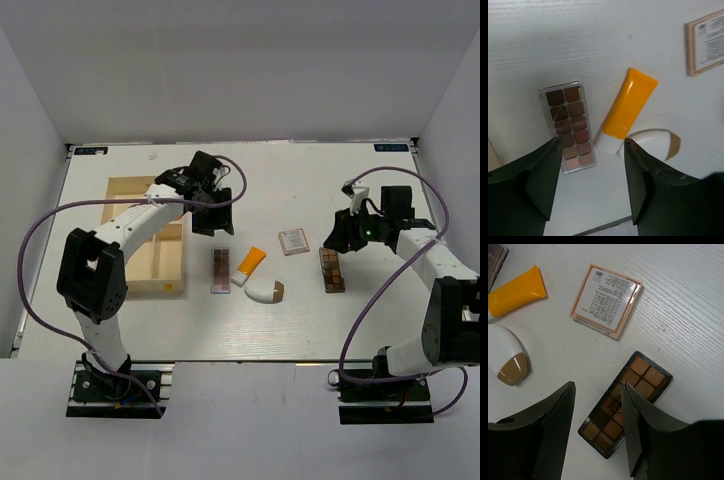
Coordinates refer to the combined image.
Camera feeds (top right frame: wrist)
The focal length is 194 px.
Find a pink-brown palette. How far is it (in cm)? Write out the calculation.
Location: (567, 127)
Edges: (550, 132), (589, 122)
Apparent span = √((589 − 550)² + (132 − 122)²) = 40 px
Physical span ≈ 5.2 cm
Distance = focal length × physical span ÷ apparent span = 194 × 5.2 ÷ 40 = 25.2 cm
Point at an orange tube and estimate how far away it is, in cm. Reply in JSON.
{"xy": [628, 108], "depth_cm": 24.7}
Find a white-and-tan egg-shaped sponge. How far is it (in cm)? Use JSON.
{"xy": [652, 143], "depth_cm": 28.4}
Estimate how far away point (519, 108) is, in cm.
22.1
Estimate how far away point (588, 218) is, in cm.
35.8
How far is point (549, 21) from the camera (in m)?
0.189
